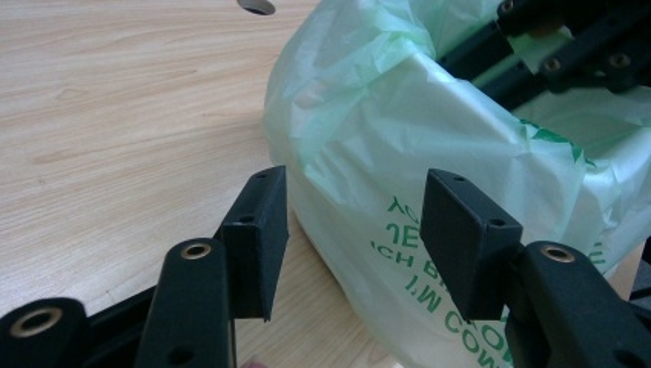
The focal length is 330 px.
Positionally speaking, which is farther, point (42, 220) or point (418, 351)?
point (42, 220)

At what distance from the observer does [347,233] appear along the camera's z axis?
16.7 cm

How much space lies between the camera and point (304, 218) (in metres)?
0.20

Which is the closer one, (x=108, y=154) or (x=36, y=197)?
(x=36, y=197)

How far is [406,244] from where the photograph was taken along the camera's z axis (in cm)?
14.1

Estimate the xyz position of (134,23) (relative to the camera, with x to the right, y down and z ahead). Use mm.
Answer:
(-191, -161, 330)

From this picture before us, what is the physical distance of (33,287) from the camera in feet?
0.56

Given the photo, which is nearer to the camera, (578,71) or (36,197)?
(578,71)

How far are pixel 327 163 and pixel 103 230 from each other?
146mm

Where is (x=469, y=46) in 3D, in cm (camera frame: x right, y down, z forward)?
(7.4, -7.1, 17.1)

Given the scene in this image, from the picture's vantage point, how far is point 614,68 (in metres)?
0.12

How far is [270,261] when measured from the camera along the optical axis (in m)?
0.08

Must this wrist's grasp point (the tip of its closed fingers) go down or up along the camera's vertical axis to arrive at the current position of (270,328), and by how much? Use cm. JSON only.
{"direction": "down", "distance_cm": 7.8}

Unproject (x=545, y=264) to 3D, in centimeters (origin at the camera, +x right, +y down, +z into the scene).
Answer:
(4.3, 1.5, 6.4)

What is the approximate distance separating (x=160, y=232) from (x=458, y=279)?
0.615ft

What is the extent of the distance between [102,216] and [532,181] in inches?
8.92

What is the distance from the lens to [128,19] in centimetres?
33.2

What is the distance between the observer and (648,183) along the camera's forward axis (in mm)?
108

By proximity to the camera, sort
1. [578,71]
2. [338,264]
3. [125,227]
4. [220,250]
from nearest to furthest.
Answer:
[220,250] < [578,71] < [338,264] < [125,227]

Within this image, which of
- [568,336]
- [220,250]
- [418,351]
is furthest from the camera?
[418,351]

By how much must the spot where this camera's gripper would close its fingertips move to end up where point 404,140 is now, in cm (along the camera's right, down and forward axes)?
(2.1, -2.5, 1.6)

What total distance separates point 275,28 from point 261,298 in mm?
401

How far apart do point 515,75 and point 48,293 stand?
252 millimetres

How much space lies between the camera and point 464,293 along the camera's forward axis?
0.08m

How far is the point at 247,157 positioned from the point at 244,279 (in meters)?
0.20

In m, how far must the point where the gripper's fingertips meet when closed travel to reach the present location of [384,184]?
0.03

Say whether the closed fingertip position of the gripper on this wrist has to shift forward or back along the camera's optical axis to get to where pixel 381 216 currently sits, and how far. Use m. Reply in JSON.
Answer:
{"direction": "forward", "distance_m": 0.033}
